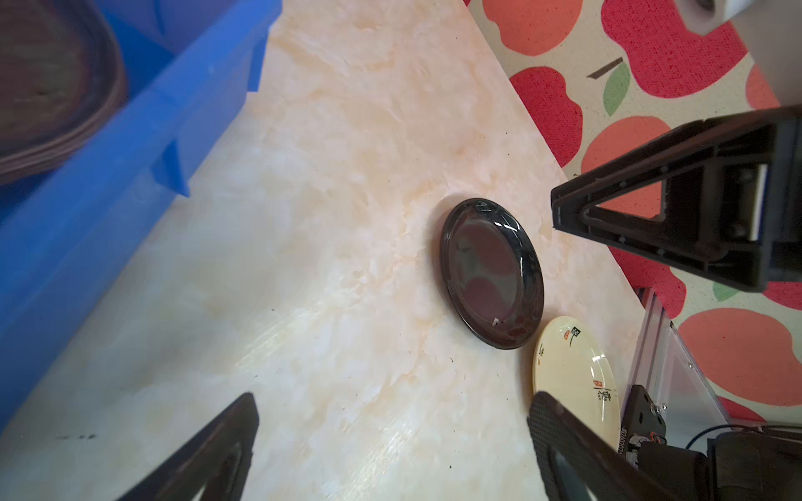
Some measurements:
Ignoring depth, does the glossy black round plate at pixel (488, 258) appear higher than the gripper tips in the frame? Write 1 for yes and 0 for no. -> 1.
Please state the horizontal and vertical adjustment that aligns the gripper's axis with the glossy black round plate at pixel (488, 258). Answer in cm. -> You'd move 11 cm right and 7 cm down.
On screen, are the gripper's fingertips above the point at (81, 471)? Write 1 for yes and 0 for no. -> 1.
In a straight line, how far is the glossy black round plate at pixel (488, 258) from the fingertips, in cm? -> It's 25 cm.
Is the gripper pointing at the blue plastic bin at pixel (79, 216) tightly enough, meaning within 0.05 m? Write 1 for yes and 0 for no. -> 0
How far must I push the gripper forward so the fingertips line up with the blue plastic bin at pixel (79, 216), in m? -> 0.02 m from the fingertips.
